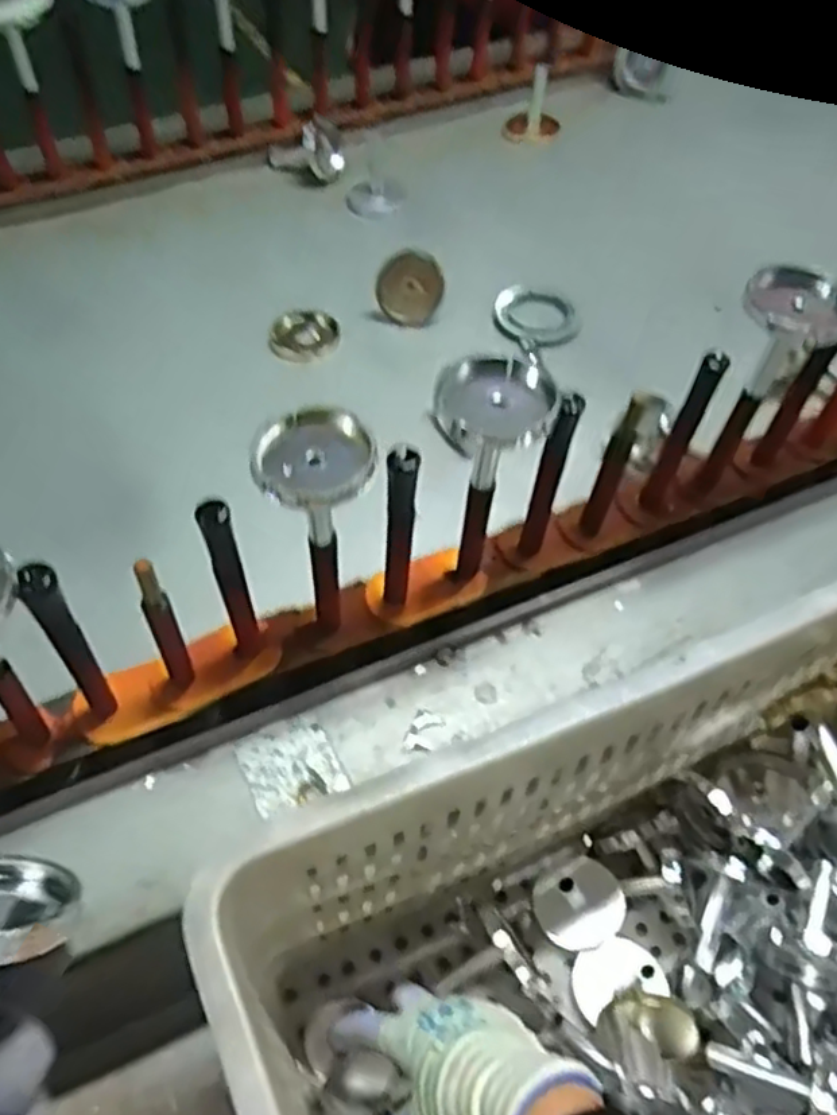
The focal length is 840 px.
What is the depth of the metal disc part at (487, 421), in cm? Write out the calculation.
Endpoints: (484, 354), (484, 489)
True size: about 7.9 cm
Size in the image = 489 - 354 = 135 px
Depth = focal length * true size / size in the image = 840 * 7.9 / 135 = 49.2 cm
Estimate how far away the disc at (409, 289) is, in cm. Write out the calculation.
Endpoints: (409, 248), (409, 328)
True size: about 7.6 cm
Size in the image = 328 - 248 = 80 px
Depth = focal length * true size / size in the image = 840 * 7.6 / 80 = 79.8 cm
